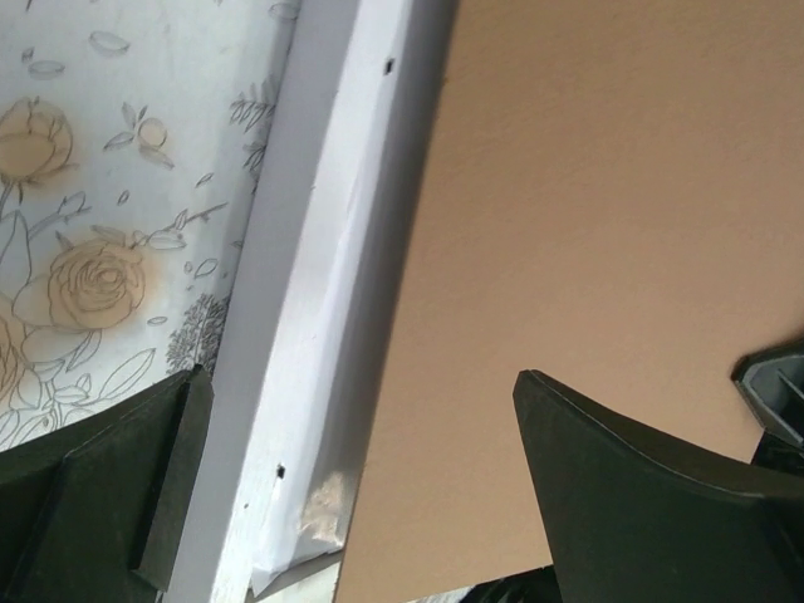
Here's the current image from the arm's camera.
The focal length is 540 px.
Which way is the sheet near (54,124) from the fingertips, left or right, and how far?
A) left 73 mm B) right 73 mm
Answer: A
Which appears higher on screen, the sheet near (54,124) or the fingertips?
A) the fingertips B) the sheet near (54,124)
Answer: B
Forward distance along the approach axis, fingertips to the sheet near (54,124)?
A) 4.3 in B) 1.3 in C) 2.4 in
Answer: B
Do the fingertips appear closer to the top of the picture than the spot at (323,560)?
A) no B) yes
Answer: B
